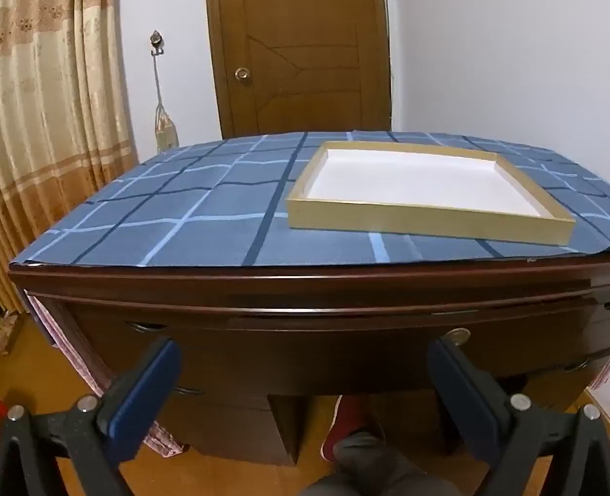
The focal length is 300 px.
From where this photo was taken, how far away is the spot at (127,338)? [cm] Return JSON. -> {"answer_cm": 36.9}
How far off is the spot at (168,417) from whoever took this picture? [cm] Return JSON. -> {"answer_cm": 52.2}
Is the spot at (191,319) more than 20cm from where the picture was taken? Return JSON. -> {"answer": true}
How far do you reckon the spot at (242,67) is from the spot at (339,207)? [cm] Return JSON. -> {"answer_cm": 121.0}
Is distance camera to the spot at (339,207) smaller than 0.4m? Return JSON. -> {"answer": true}
